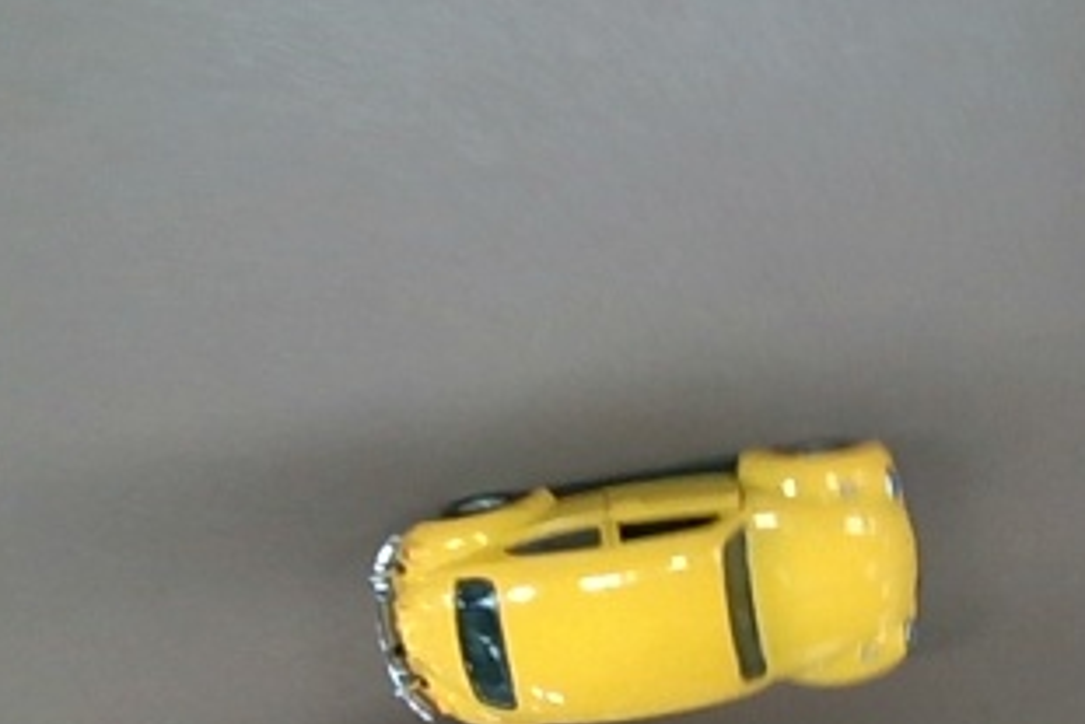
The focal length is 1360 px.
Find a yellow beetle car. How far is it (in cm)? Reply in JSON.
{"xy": [705, 582], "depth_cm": 25.5}
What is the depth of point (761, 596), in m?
0.259
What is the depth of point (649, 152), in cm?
26.9
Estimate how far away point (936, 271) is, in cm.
27.4
